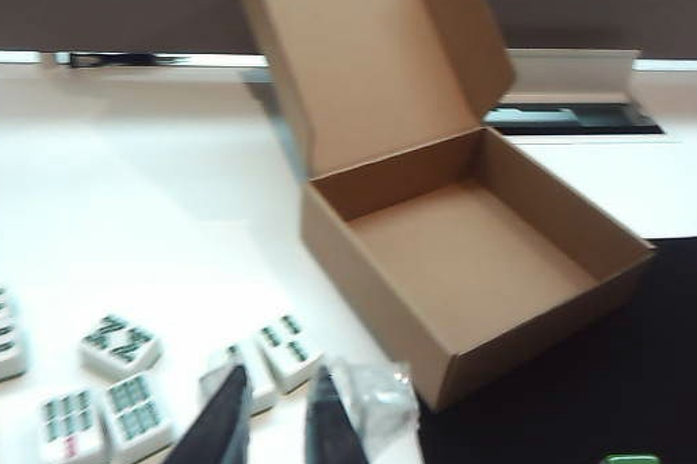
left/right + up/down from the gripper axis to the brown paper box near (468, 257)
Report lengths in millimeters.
115 to the right, then 256 down
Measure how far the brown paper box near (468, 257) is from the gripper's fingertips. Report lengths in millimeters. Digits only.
445
